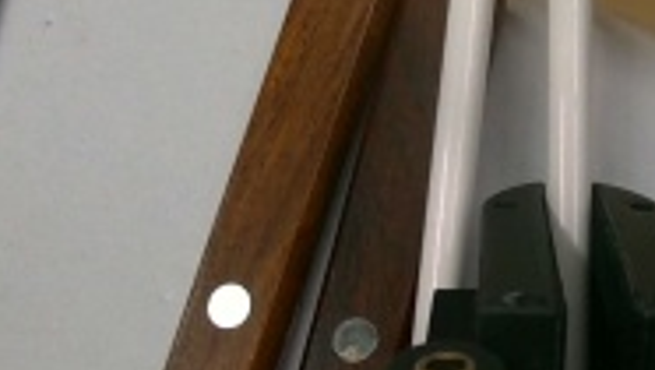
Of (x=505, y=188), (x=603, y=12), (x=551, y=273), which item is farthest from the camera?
(x=603, y=12)

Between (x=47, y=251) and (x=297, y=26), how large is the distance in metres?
0.050

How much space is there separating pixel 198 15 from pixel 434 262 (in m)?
0.065

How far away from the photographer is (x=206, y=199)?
0.404ft

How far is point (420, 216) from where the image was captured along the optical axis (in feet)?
0.335

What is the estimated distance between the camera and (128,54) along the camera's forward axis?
13.7 centimetres

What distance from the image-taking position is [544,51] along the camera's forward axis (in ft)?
0.401

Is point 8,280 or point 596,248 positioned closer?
point 596,248

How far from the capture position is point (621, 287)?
0.233ft

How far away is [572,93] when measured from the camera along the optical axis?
9.4cm

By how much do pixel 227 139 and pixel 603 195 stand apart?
6.3cm

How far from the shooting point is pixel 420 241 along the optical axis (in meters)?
0.102

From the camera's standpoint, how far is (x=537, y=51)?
0.122 metres

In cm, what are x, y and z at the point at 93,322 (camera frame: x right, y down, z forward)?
(-3.3, 2.0, 11.9)

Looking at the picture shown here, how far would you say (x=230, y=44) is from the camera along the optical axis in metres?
0.134

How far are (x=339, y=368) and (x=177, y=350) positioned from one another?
0.072ft

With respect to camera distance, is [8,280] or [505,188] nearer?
[505,188]

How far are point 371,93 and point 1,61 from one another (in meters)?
0.066

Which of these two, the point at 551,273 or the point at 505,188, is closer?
the point at 551,273

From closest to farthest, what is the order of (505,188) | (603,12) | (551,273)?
1. (551,273)
2. (505,188)
3. (603,12)

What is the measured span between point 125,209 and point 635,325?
83mm

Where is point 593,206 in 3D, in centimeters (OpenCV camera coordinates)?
(3.2, 0.3, 8.8)

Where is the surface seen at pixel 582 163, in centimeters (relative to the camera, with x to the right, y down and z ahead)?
(3.1, -0.3, 8.9)
